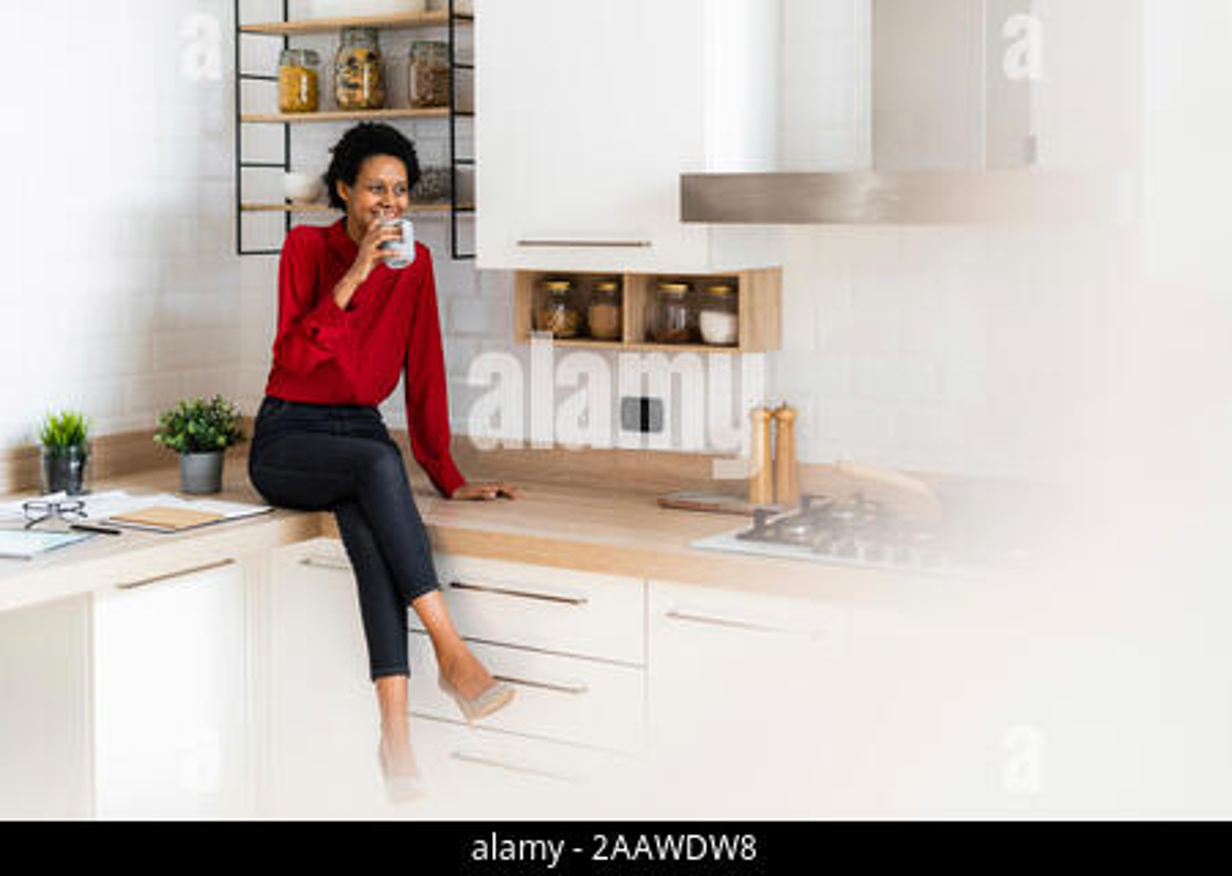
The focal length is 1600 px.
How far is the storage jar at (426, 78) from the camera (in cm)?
377.0
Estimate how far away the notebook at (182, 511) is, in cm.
336.7
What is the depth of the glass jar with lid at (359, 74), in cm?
384.2
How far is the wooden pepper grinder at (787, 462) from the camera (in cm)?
343.6
